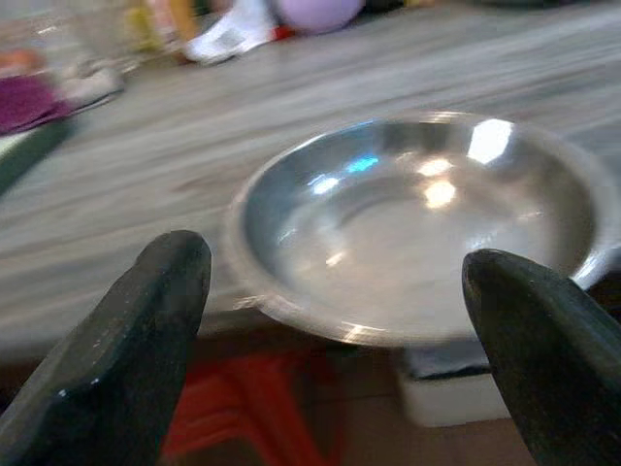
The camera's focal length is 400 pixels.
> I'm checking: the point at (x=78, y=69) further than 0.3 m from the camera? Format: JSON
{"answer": true}
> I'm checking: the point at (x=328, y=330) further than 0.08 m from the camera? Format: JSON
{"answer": true}
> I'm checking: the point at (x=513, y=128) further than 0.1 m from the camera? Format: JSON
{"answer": true}
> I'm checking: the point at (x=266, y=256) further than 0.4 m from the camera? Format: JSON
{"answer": false}
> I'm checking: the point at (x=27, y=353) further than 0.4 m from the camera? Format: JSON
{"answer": false}
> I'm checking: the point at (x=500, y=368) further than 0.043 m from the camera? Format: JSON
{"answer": true}
